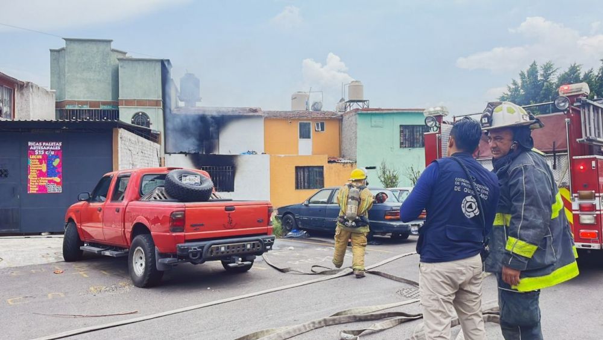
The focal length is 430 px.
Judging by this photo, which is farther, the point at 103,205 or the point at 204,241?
the point at 103,205

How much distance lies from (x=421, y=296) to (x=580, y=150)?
4378mm

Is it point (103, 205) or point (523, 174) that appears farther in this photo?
point (103, 205)

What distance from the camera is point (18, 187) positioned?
1231 cm

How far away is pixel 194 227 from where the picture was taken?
5.92 meters

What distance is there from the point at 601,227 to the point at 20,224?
45.4 ft

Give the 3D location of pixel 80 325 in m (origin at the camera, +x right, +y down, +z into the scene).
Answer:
(-2.37, 1.66, 4.59)

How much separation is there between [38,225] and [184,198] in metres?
8.46

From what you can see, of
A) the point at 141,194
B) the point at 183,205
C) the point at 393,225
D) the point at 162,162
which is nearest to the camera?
the point at 183,205

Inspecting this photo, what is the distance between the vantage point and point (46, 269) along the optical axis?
25.2 ft

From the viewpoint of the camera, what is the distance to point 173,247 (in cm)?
582

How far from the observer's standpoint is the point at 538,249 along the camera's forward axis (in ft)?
9.39

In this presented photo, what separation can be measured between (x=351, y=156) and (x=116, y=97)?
13682mm

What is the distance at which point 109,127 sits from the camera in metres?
12.7

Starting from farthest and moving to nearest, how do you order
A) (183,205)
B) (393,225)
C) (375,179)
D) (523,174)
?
1. (375,179)
2. (393,225)
3. (183,205)
4. (523,174)

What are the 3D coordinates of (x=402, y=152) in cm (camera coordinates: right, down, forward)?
(608, -105, 2575)

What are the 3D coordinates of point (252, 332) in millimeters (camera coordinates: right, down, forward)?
(-478, 1579, 4164)

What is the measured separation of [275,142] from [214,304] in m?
20.5

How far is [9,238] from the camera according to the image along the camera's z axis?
38.8ft

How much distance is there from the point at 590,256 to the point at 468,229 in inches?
248

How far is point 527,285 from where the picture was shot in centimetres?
284

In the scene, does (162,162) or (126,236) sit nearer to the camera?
(126,236)

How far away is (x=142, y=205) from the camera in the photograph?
6297 millimetres
